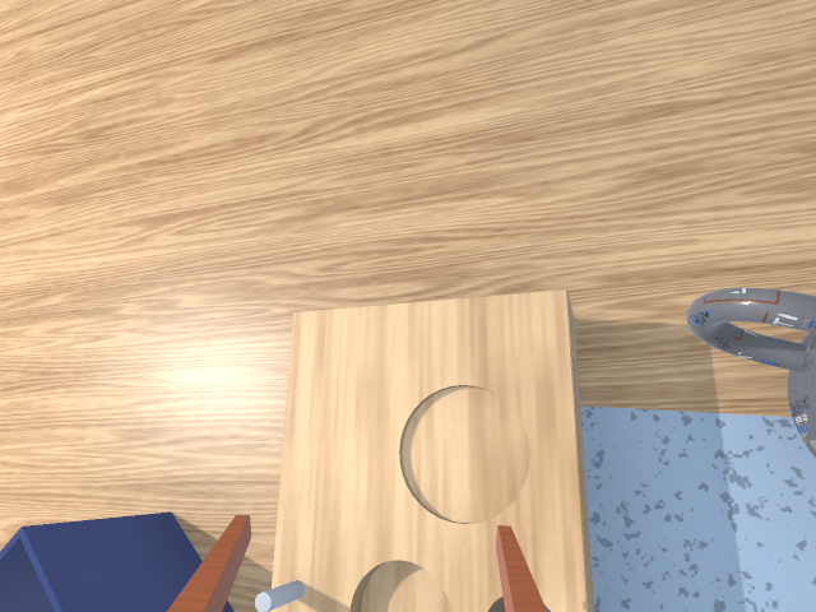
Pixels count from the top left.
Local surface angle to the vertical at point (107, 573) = 0 degrees
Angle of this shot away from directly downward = 25 degrees
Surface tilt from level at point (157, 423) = 0 degrees
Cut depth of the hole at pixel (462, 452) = 0.3 cm
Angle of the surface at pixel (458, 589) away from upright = 90 degrees
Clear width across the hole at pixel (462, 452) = 4.7 cm
